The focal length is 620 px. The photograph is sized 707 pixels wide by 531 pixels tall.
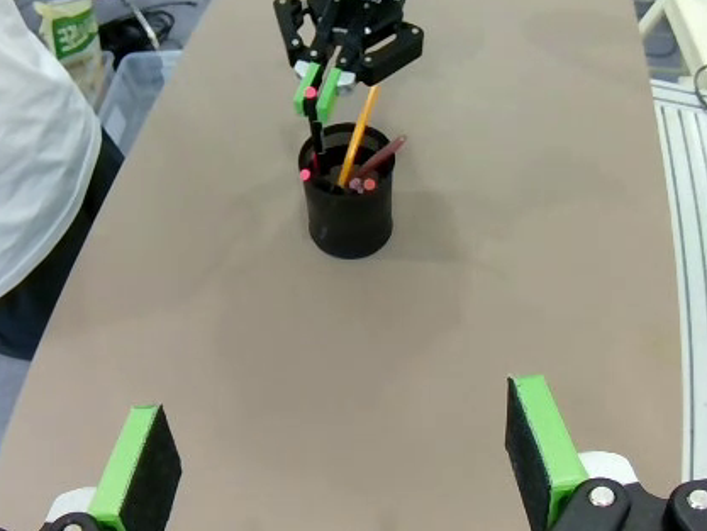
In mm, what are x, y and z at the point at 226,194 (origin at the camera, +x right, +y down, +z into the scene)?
(-132, -73, 627)

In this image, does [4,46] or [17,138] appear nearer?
[4,46]

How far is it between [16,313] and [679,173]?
3.199 feet

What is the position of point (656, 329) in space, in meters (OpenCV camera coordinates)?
(0.288, 0.063, 0.536)

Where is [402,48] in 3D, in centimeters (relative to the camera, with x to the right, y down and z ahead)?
(4.0, -17.1, 46.4)

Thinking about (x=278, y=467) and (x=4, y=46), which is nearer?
(x=278, y=467)

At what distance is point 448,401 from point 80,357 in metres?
0.340

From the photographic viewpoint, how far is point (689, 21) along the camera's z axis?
42.91 inches

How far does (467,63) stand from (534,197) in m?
0.210

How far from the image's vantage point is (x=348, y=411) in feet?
1.675

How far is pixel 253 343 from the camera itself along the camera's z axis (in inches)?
21.44

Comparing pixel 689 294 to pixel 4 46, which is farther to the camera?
pixel 689 294

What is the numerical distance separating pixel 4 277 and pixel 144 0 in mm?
2064

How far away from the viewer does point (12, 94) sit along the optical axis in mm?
612

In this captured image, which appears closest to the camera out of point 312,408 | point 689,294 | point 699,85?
point 312,408

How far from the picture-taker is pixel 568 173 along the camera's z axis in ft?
2.065

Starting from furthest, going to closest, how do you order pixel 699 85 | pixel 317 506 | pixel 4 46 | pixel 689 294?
pixel 699 85
pixel 689 294
pixel 4 46
pixel 317 506

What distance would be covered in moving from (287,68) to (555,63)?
13.20 inches

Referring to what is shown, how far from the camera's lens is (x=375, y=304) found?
22.07 inches

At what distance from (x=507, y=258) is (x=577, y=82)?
0.279m

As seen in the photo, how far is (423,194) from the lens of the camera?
0.620m

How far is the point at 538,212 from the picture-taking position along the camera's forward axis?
0.605 metres

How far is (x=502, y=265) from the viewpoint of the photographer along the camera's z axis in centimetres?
57.7
